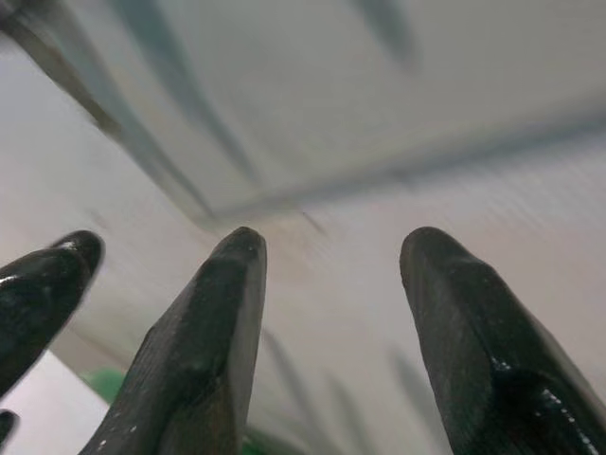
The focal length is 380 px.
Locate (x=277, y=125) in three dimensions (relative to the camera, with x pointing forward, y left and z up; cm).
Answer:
(12.1, 0.7, 3.2)

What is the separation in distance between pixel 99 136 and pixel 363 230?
13.2 centimetres

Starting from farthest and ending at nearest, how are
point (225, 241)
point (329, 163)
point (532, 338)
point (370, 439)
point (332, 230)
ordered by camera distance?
point (370, 439) > point (332, 230) > point (329, 163) > point (225, 241) > point (532, 338)

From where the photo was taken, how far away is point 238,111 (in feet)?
0.409

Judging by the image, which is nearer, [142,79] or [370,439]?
[142,79]

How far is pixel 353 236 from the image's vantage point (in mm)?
147

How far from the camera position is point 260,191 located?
0.501 ft

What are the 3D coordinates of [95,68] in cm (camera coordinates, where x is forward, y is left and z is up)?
(14.2, 7.6, 5.8)

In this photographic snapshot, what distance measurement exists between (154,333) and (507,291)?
63mm

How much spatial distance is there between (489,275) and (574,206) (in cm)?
4.1

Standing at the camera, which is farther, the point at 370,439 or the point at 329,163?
the point at 370,439

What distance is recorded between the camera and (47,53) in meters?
0.148

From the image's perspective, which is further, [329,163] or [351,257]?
[351,257]

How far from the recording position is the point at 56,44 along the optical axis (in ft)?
0.463

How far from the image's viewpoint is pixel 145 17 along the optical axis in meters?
0.113

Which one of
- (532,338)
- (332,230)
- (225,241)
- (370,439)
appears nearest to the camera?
(532,338)

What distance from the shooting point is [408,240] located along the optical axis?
10.6cm

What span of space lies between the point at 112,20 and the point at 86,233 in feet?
0.247

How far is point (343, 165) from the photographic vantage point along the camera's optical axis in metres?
0.123

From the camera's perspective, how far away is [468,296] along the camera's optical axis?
69 millimetres

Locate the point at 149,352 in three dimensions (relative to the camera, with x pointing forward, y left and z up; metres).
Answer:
(0.061, 0.024, -0.020)

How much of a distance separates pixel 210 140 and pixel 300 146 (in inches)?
1.53

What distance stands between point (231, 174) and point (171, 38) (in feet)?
0.173
